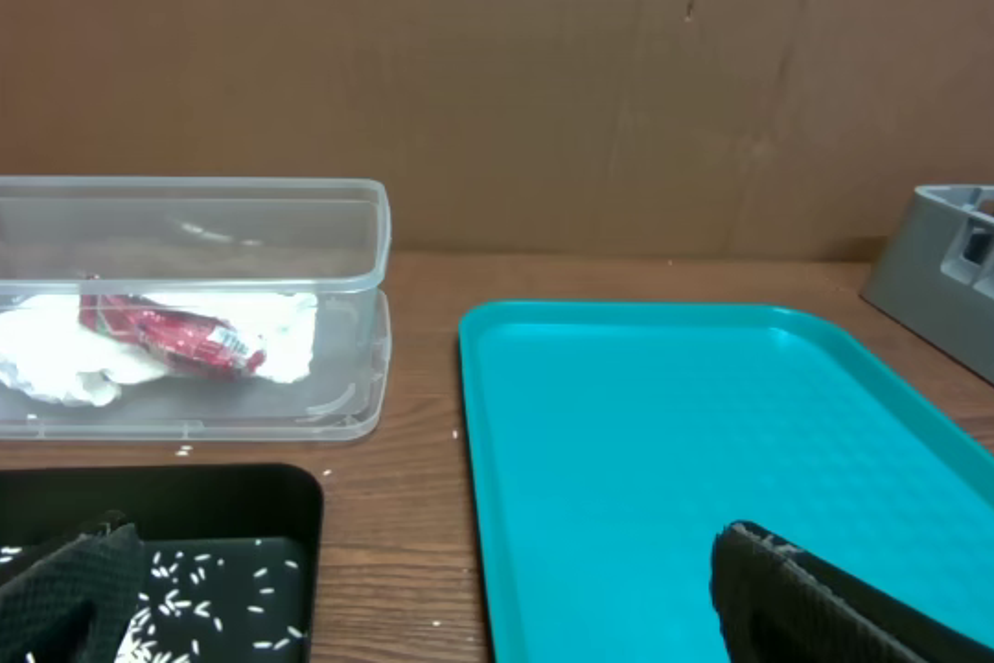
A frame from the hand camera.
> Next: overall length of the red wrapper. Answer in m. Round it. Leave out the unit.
0.10
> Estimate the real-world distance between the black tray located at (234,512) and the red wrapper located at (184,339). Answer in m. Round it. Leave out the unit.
0.11
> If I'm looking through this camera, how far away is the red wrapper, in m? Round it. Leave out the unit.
0.34
